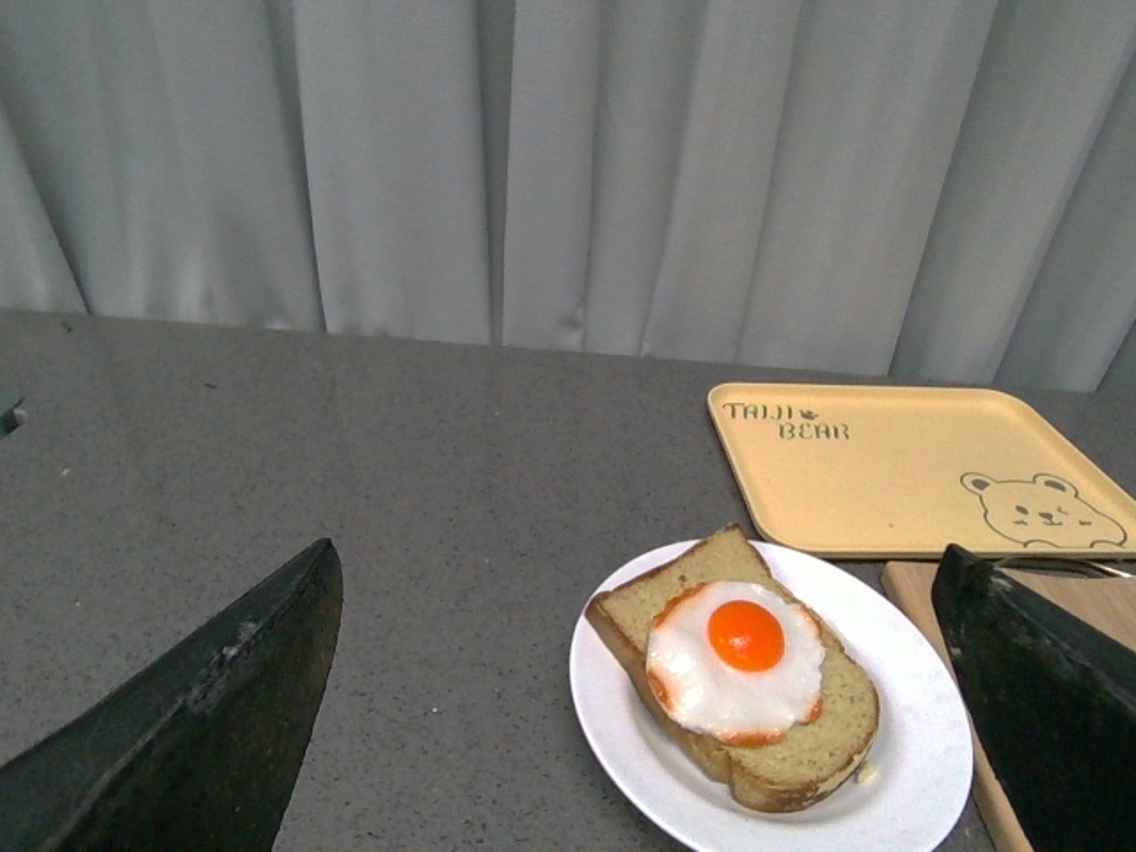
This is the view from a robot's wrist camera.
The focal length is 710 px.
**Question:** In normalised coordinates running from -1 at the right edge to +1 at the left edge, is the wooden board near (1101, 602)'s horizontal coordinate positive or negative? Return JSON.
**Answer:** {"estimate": "negative"}

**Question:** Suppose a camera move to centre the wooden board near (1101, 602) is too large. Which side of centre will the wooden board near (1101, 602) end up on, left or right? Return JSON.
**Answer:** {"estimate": "left"}

